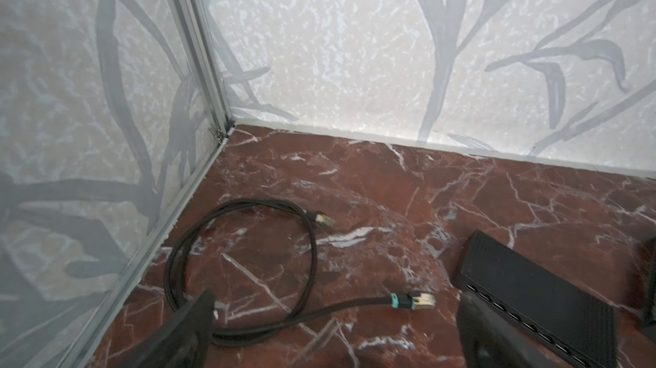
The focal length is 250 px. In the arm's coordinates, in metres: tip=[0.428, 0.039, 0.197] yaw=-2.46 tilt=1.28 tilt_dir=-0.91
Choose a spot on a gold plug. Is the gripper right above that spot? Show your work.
Gold plug: pixel (421, 300)
Where the gripper would land: below the picture
Error right in the picture ≈ 0.101 m
Error up in the picture ≈ 0.065 m
Picture right, in the arm's axes = (cos(yaw), sin(yaw)) = (cos(-2.46), sin(-2.46)) = (-0.777, -0.630)
Picture up, in the arm's axes = (-sin(yaw), cos(yaw)) = (0.630, -0.777)
Move = error right · picture right + error up · picture up = 0.101 · (-0.777, -0.630) + 0.065 · (0.630, -0.777) = (-0.038, -0.114) m
New position = tip + move = (0.428, 0.039) + (-0.038, -0.114) = (0.390, -0.075) m
Length of the move = √((-0.038)² + (-0.114)²) = 0.120 m
Lined up (within 0.02 m)? 0.120 ≥ 0.02, so no
